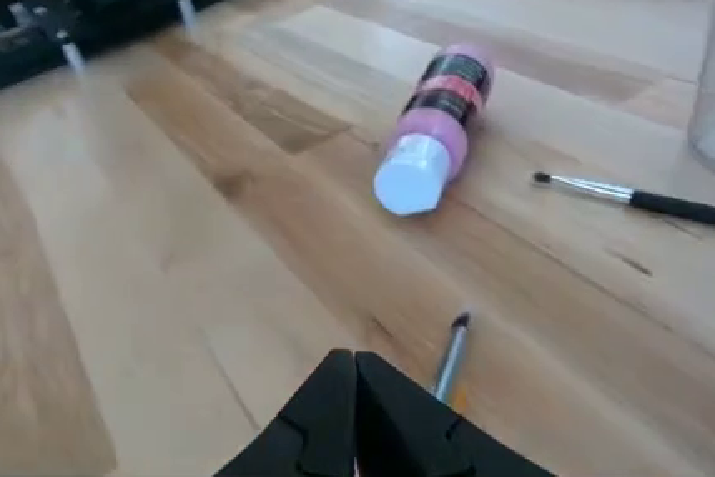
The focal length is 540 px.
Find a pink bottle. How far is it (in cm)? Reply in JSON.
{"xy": [429, 128], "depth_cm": 21.9}
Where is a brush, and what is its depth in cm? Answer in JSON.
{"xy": [451, 356], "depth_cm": 17.5}
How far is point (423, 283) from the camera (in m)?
0.201
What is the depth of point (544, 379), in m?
0.163
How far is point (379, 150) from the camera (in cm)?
27.0
